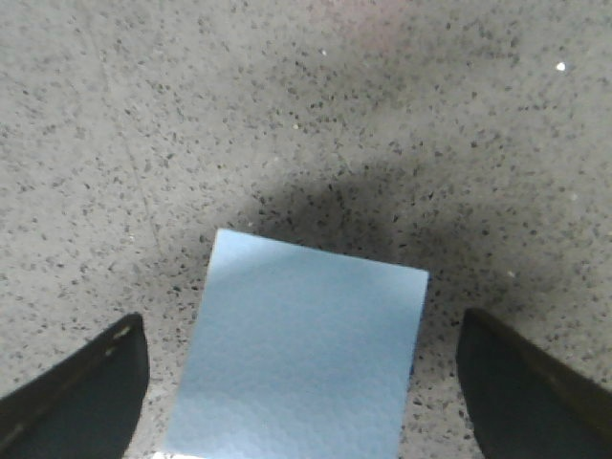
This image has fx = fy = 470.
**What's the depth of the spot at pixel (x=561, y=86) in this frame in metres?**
Roughly 0.194 meters

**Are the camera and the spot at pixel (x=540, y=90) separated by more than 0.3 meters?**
Nope

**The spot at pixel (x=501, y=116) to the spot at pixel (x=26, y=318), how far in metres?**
Roughly 0.208 meters

